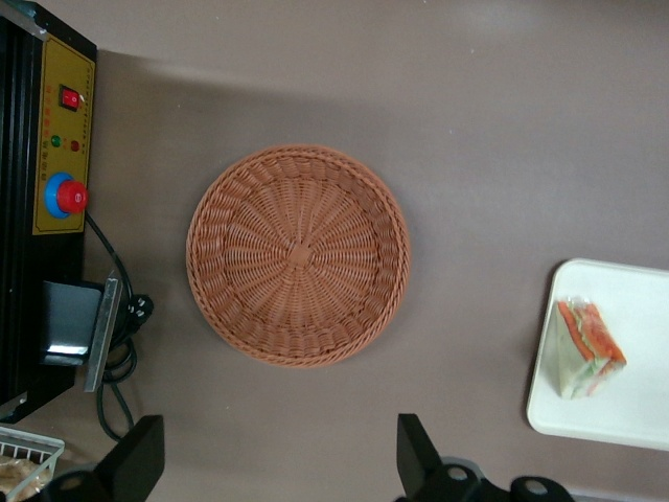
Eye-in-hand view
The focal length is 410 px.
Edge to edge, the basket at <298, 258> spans 28.9 centimetres.
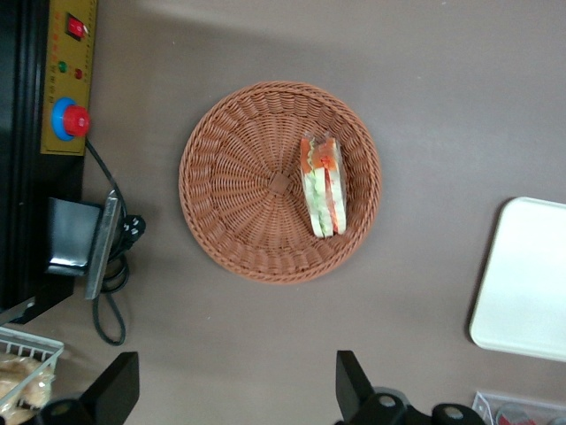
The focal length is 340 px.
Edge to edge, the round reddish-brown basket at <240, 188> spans 29.1 centimetres.
